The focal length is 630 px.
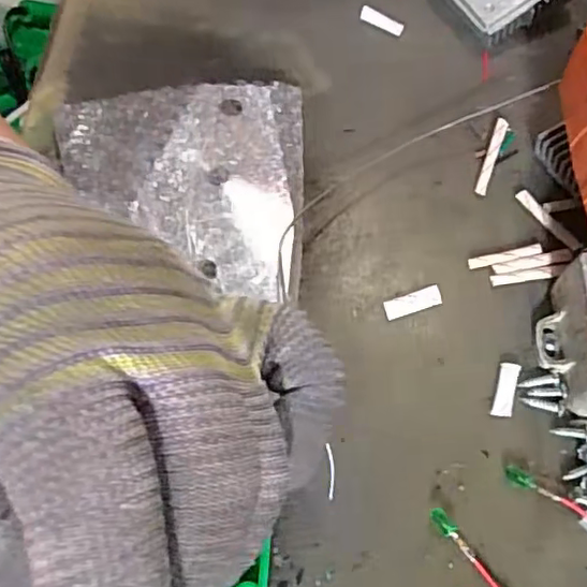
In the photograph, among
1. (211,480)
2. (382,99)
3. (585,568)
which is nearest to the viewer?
(211,480)

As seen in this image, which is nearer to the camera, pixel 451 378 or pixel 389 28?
pixel 451 378

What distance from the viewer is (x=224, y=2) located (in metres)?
0.294

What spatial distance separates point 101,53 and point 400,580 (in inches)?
9.55

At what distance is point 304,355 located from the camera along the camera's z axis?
0.528 ft

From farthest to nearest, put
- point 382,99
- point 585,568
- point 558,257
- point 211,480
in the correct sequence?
point 382,99
point 558,257
point 585,568
point 211,480

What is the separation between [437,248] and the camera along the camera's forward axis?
0.245 m

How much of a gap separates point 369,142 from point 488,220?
6.0 centimetres

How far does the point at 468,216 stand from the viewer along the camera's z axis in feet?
0.828

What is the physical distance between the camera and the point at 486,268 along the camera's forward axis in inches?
9.46

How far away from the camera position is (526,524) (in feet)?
0.676

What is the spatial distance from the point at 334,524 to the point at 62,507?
0.122m

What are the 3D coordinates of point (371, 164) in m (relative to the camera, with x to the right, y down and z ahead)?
(0.033, -0.054, 0.259)

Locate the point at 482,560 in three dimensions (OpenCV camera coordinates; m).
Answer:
(0.062, 0.087, 0.202)

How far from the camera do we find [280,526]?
8.11 inches

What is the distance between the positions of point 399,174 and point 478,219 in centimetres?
3.7

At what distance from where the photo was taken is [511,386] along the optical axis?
22.1 cm

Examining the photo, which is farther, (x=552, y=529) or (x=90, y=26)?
(x=90, y=26)

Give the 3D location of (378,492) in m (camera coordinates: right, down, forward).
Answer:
(0.029, 0.066, 0.210)

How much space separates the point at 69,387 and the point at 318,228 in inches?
6.05

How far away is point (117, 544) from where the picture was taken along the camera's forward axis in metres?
0.103

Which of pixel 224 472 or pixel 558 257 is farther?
pixel 558 257

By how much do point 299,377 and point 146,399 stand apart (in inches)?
1.99
